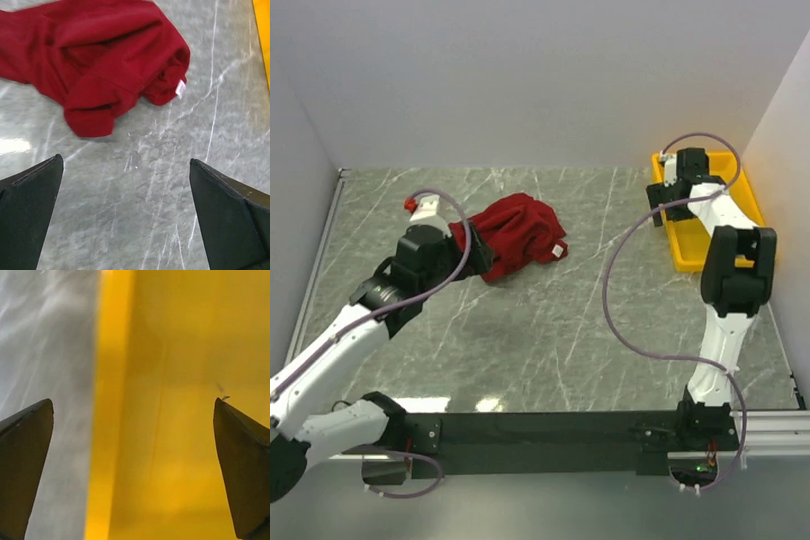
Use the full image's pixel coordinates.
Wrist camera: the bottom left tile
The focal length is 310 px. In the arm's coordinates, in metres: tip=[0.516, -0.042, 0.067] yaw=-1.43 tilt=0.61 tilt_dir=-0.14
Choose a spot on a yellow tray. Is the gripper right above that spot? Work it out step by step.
Yellow tray: pixel (113, 339)
Going straight down, the gripper lands at: (121, 377)
Error right in the image: about -0.005 m
Error up in the image: about 0.025 m
Image right, in the arm's axes = (cos(yaw), sin(yaw)) = (cos(-1.43), sin(-1.43)) = (0.140, -0.990)
Image up, in the arm's axes = (-sin(yaw), cos(yaw)) = (0.990, 0.140)
Move = error right * image right + error up * image up = -0.005 * (0.140, -0.990) + 0.025 * (0.990, 0.140) = (0.024, 0.008) m
Goal = tip + move = (0.516, -0.042) + (0.024, 0.008) = (0.540, -0.034) m
Length of the move = sqrt(0.024^2 + 0.008^2) = 0.025 m
Lined up (within 0.02 m)? 0.025 >= 0.02, so no
